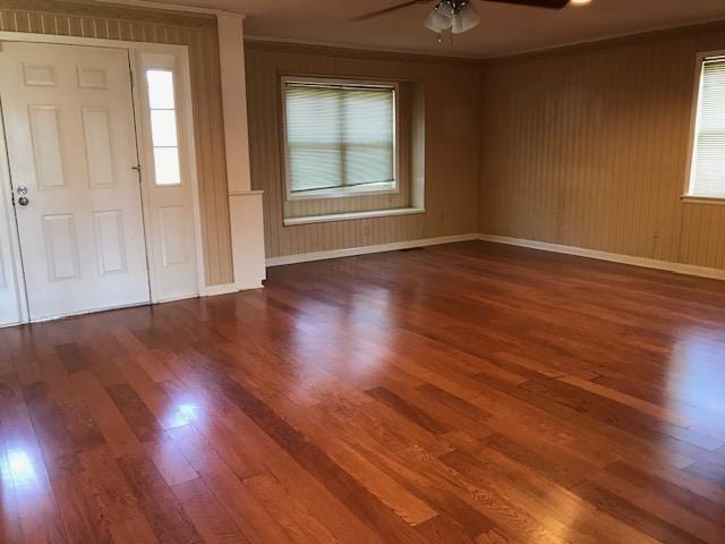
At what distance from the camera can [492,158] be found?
8.16m

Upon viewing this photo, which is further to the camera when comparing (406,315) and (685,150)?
(685,150)

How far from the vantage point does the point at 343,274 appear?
6289 mm

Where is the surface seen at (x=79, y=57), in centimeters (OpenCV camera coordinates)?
(-223, -169, 459)

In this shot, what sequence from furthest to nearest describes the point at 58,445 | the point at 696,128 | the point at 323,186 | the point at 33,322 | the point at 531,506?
the point at 323,186
the point at 696,128
the point at 33,322
the point at 58,445
the point at 531,506

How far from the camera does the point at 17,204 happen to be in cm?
452

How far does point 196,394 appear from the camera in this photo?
10.7 ft

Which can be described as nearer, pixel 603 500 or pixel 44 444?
pixel 603 500

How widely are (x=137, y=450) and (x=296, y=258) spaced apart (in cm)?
440

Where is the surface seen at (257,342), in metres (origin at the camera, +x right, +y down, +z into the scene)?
(-0.74, 0.50, 4.11)

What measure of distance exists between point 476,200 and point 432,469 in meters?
6.41

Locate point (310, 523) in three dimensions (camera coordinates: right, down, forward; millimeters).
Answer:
(-189, 919, 2131)

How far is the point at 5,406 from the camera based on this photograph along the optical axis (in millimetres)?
3148

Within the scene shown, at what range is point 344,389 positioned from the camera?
3.30 meters

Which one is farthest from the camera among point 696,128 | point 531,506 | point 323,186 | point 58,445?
point 323,186

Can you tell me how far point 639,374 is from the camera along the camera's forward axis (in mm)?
3443

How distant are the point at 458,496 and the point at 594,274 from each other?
445 cm

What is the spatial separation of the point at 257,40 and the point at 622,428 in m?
5.27

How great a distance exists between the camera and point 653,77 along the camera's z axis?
6188 mm

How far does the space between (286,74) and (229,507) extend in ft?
17.4

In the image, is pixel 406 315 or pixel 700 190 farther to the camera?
pixel 700 190

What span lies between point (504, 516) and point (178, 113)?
427cm

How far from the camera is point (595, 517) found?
6.98ft
